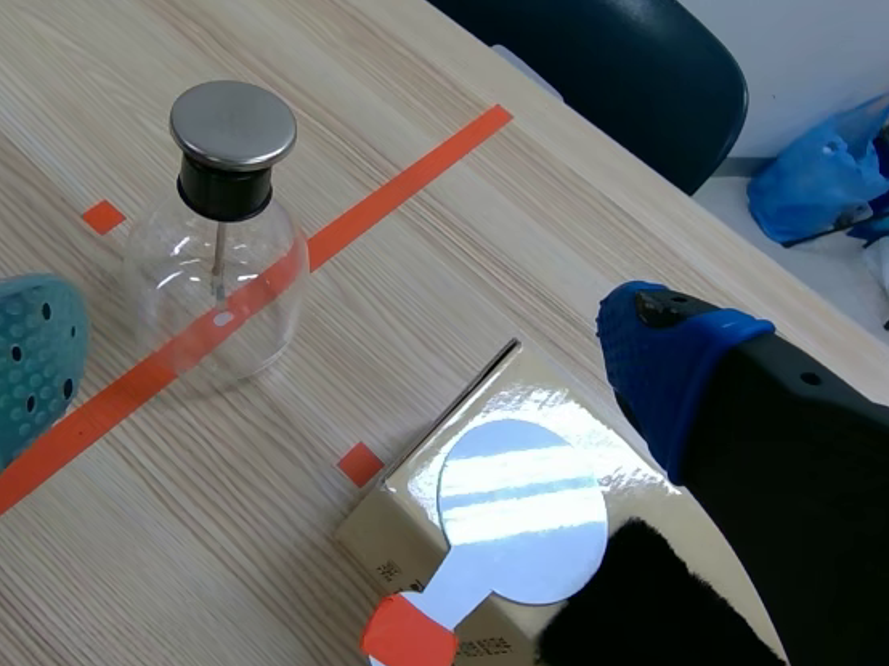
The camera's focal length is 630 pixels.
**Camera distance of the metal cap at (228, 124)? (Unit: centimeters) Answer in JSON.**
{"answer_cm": 25.4}

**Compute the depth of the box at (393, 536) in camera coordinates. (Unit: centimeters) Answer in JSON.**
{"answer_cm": 25.8}

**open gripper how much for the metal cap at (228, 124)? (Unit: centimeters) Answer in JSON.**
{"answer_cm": 5.0}

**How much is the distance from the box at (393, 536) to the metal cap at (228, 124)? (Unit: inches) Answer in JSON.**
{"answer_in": 7.2}

